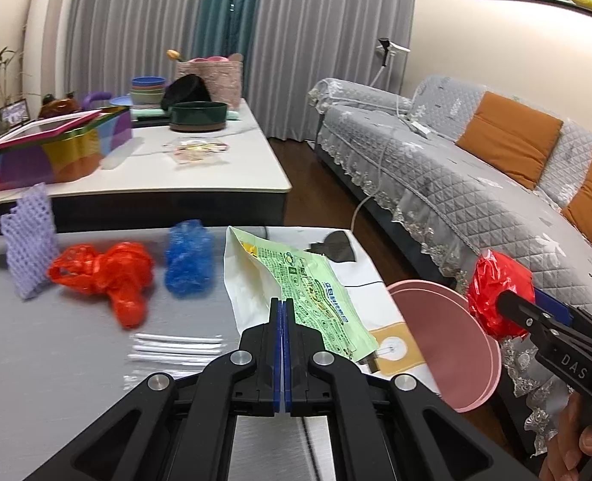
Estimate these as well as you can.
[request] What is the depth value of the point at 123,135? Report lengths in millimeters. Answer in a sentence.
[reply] Relative to the camera, the point at 123,135 sits at a depth of 404 mm.
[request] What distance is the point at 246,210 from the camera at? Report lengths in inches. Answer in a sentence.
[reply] In camera coordinates, the point at 246,210 has a depth of 13.1 in.
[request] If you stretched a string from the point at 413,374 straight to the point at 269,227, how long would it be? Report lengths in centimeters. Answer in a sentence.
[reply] A straight line from the point at 413,374 to the point at 269,227 would be 25.0 cm long.
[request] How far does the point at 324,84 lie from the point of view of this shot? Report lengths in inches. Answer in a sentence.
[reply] From the lens, the point at 324,84 is about 59.4 in away.
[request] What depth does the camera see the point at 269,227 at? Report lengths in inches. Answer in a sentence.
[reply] The estimated depth of the point at 269,227 from the camera is 13.6 in.
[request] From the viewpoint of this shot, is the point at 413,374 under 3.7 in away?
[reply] No.
